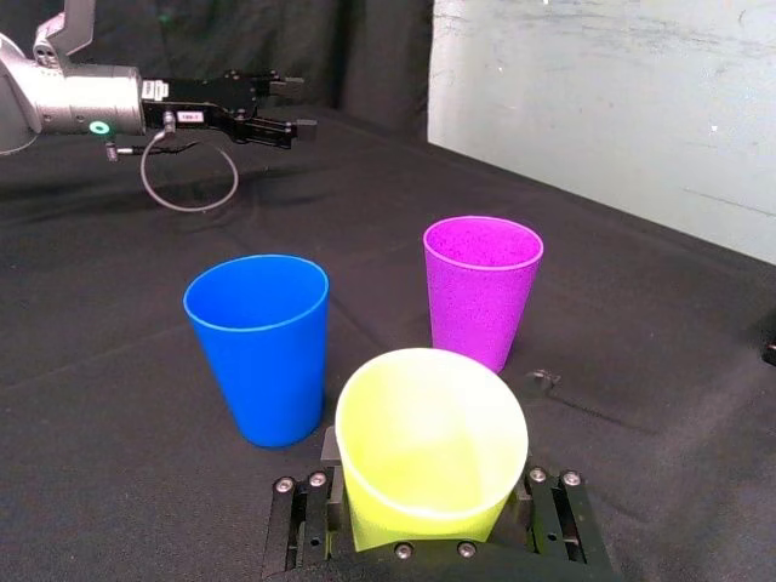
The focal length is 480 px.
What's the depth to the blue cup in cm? Around 19.1 centimeters.
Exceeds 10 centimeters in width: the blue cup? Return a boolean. False
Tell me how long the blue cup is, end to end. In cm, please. Around 9.5 centimeters.
